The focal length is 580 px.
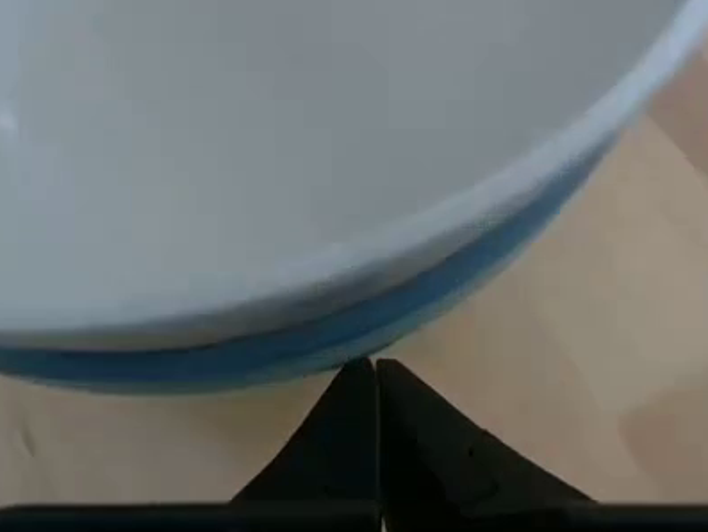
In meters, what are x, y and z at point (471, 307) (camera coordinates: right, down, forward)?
(0.031, 0.011, 0.157)

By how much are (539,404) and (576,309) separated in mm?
28

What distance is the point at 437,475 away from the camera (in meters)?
0.066

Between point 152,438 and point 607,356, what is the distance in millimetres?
119

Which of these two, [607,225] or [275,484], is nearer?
[275,484]

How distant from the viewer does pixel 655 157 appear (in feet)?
0.572

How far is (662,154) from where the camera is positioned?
0.574 feet

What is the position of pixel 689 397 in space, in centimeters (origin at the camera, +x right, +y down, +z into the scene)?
(8.5, 3.3, 14.9)

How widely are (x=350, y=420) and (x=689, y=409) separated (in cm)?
11.0

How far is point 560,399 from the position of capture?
0.148 m

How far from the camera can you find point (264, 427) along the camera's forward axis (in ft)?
0.476

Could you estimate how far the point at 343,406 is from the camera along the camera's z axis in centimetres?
8.3

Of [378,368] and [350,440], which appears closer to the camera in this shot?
[350,440]

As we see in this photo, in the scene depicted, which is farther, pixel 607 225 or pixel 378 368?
pixel 607 225

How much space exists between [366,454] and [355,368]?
0.032 metres

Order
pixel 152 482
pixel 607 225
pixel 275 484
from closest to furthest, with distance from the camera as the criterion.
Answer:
1. pixel 275 484
2. pixel 152 482
3. pixel 607 225

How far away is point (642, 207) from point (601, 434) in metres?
0.066

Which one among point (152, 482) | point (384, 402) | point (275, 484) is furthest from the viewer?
point (152, 482)

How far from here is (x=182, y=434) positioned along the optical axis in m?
0.144

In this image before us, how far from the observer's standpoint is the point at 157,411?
14.7 cm

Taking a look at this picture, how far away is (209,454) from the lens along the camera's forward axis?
142 millimetres

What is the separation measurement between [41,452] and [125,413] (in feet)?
0.076

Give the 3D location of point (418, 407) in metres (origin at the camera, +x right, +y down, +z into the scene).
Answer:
(0.009, 0.021, 0.084)
